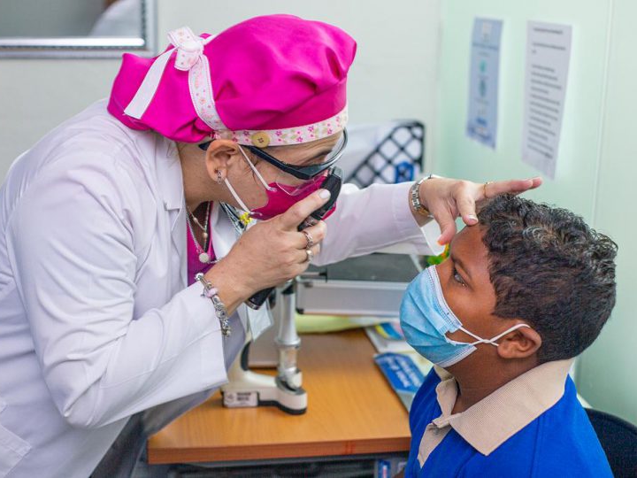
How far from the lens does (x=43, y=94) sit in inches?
98.9

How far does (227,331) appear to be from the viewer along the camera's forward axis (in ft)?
4.38

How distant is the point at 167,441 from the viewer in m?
1.66

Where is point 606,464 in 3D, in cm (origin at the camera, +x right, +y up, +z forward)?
(44, -34, 122)

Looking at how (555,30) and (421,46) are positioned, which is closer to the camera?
(555,30)

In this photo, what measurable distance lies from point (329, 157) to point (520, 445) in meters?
0.56

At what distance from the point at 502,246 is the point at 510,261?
0.03 meters

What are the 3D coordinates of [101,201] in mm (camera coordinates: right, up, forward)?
(-327, 57, 1203)

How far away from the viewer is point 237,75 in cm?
125

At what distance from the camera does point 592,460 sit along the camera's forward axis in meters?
1.19

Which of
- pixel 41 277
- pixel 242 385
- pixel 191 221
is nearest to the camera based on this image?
pixel 41 277

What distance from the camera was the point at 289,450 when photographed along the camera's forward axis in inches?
66.2

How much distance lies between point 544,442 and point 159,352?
0.60 meters

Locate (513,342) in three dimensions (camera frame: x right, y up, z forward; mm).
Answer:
(306, -162, 1258)

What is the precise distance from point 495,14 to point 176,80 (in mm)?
1342

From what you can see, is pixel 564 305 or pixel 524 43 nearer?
pixel 564 305

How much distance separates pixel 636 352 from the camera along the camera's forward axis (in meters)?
1.65

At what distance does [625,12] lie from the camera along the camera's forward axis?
1.65 meters

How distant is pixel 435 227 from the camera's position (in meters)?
1.72

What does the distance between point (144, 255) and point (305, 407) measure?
25.2 inches

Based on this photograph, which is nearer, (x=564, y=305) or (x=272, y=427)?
(x=564, y=305)

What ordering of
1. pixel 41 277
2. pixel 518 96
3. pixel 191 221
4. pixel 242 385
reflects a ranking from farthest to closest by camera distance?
1. pixel 518 96
2. pixel 242 385
3. pixel 191 221
4. pixel 41 277

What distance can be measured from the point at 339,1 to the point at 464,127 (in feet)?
1.90
